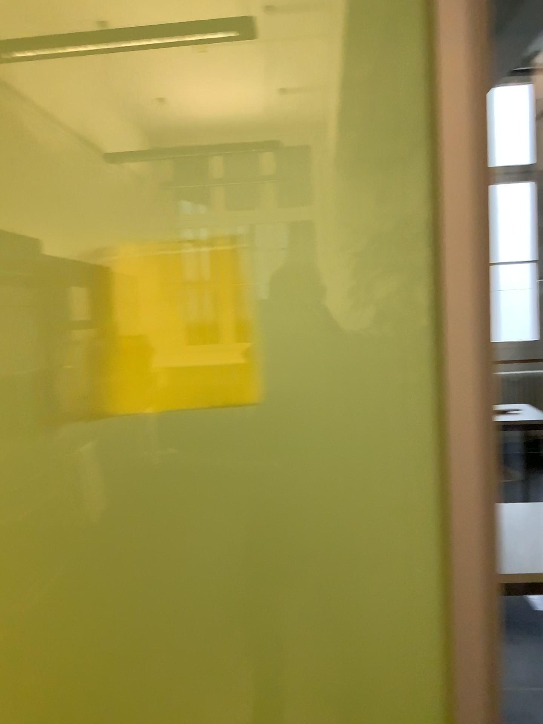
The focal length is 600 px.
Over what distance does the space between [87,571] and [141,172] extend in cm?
55

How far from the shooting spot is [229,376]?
81 centimetres

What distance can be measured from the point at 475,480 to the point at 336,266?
32 centimetres

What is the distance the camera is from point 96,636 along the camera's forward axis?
0.84 m

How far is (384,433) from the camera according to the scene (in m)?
0.79

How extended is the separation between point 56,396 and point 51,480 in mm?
119

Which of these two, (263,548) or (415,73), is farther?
(263,548)

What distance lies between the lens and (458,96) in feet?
2.41

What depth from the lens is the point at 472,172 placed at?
0.73 metres

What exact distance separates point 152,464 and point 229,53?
21.5 inches

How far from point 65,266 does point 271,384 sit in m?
0.32

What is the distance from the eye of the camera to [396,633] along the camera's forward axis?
0.81m

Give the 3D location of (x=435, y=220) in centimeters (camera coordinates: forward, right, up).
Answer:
(76, 21, 17)

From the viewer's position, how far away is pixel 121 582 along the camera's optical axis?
2.75 feet

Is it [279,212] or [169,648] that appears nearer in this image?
[279,212]

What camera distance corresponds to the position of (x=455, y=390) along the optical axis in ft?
2.50

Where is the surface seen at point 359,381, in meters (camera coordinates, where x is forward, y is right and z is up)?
(0.79, 0.12, -0.04)

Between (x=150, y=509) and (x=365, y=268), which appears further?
(x=150, y=509)

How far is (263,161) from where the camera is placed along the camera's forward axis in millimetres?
775

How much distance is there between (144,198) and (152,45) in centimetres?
19

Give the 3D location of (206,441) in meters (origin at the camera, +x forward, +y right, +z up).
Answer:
(0.81, -0.09, -0.12)
